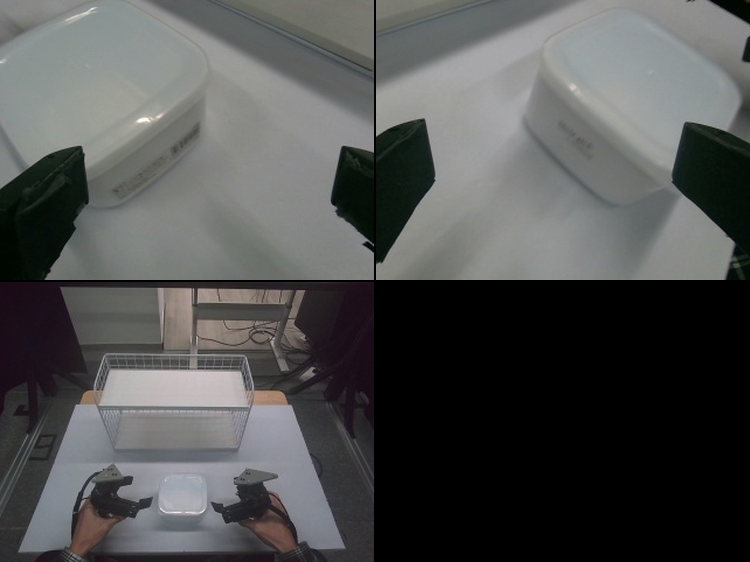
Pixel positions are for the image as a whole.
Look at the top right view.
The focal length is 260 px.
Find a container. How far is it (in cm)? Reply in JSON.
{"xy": [633, 100], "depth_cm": 14.4}
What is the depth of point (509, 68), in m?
0.226
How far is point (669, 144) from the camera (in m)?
0.133
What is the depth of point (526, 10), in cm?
28.4
